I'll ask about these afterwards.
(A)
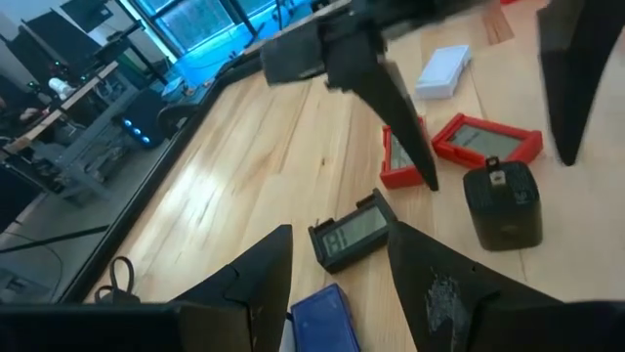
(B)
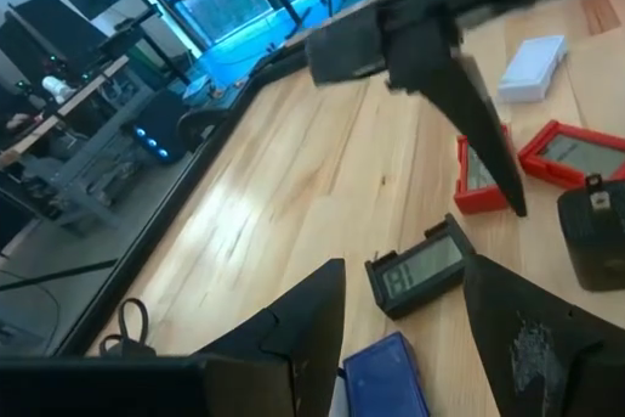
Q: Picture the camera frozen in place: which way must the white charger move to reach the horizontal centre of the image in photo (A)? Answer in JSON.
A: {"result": "left"}
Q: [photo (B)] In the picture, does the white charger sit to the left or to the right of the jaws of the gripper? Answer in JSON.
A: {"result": "right"}
